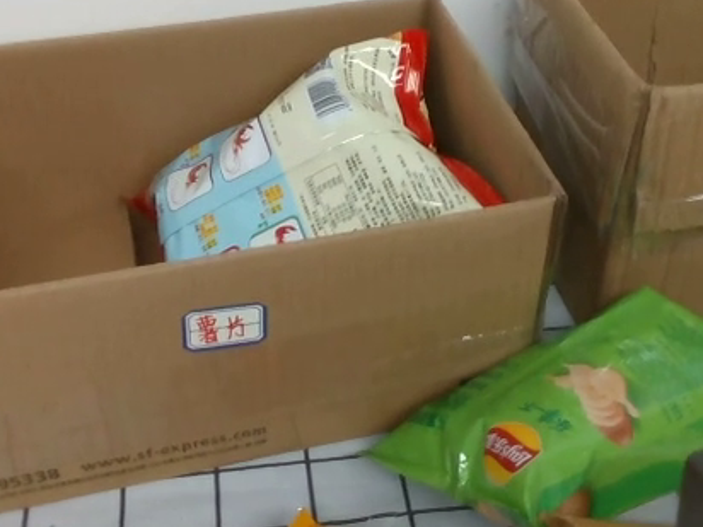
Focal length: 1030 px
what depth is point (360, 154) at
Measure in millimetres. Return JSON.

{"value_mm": 565}

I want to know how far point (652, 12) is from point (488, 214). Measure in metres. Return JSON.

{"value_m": 0.254}

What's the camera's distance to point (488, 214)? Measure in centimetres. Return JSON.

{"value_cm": 47.6}

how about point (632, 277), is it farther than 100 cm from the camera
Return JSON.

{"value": false}

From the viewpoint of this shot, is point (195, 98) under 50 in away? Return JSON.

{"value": true}

